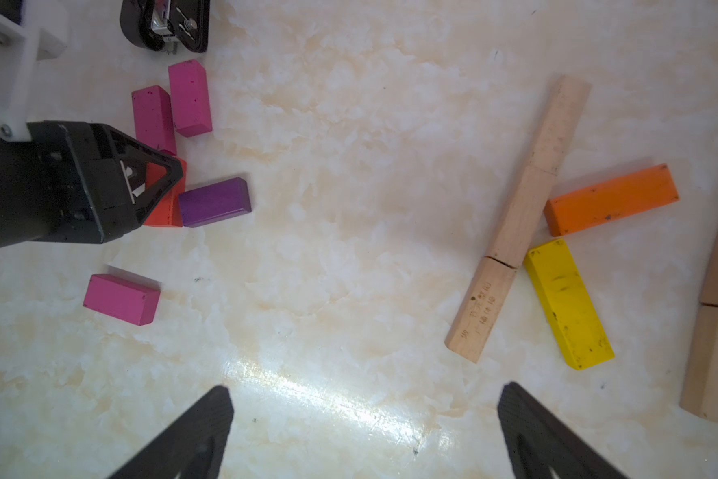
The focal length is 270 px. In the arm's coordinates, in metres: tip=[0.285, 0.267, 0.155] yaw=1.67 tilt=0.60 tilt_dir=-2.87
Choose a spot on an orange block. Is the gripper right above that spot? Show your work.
Orange block: pixel (611, 199)
Where the gripper would land: (380, 329)
Gap right in the picture ≈ 0.180 m
Gap up in the picture ≈ 0.099 m
Picture right, in the arm's axes = (cos(yaw), sin(yaw)) = (cos(1.67), sin(1.67)) = (-0.099, 0.995)
Picture up, in the arm's axes = (-sin(yaw), cos(yaw)) = (-0.995, -0.099)
Move = gap right * picture right + gap up * picture up = 0.180 * (-0.099, 0.995) + 0.099 * (-0.995, -0.099) = (-0.116, 0.169) m
Goal = tip + move = (0.285, 0.267) + (-0.116, 0.169) = (0.169, 0.436) m
Length of the move = sqrt((-0.116)^2 + 0.169^2) = 0.205 m
Lined up (within 0.02 m)? 0.205 >= 0.02, so no
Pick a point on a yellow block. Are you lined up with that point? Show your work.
Yellow block: pixel (568, 305)
Where the gripper would land: (380, 329)
Gap right in the picture ≈ 0.144 m
Gap up in the picture ≈ 0.023 m
Picture right, in the arm's axes = (cos(yaw), sin(yaw)) = (cos(1.67), sin(1.67)) = (-0.099, 0.995)
Picture up, in the arm's axes = (-sin(yaw), cos(yaw)) = (-0.995, -0.099)
Move = gap right * picture right + gap up * picture up = 0.144 * (-0.099, 0.995) + 0.023 * (-0.995, -0.099) = (-0.037, 0.141) m
Goal = tip + move = (0.285, 0.267) + (-0.037, 0.141) = (0.248, 0.408) m
Length of the move = sqrt((-0.037)^2 + 0.141^2) = 0.146 m
Lined up (within 0.02 m)? 0.146 >= 0.02, so no
